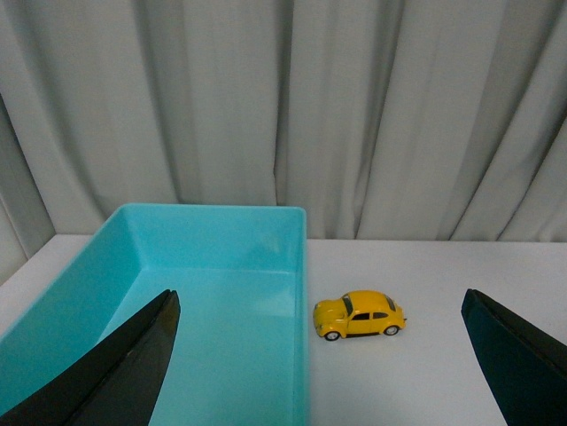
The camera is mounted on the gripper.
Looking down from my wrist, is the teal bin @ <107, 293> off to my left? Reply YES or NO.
YES

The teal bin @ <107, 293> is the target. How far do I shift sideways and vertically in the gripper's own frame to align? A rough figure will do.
The alignment correction needed for the teal bin @ <107, 293> in gripper coordinates is 22 centimeters left and 22 centimeters down.

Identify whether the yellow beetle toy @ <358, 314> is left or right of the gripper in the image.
Right, I think.

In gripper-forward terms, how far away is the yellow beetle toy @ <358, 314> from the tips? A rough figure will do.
20 centimeters forward.

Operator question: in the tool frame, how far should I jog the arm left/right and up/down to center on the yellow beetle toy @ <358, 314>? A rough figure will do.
Move the gripper 7 centimeters right and 21 centimeters down.

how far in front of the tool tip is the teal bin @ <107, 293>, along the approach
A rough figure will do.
It's 24 centimeters.

